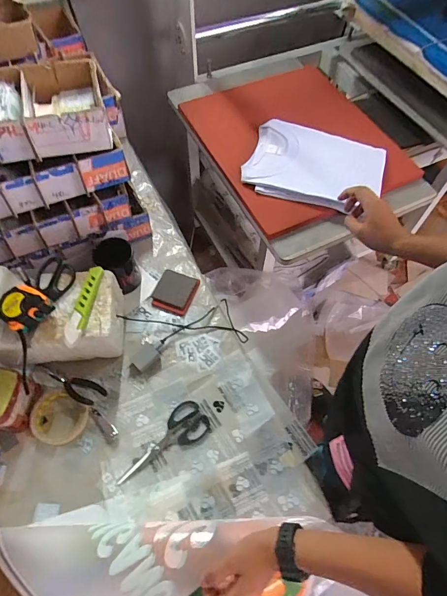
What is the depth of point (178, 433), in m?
0.636
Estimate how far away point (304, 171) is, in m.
0.781
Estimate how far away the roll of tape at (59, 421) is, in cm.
64.3
